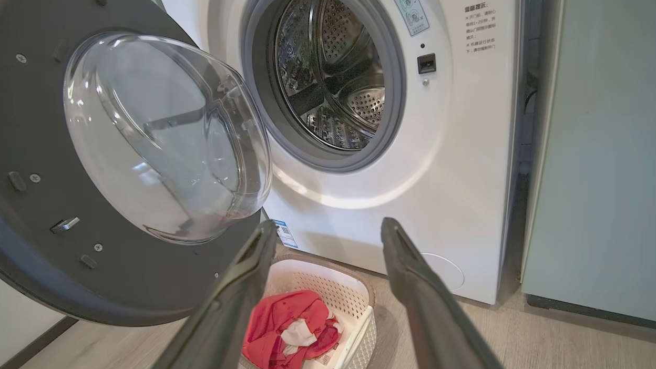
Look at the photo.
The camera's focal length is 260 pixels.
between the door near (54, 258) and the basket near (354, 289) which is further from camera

The basket

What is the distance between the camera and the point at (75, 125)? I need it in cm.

22.8 centimetres

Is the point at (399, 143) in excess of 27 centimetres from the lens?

Yes

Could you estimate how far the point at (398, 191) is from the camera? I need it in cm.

46.0 centimetres

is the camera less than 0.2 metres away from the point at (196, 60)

No

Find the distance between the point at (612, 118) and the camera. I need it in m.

0.255 metres

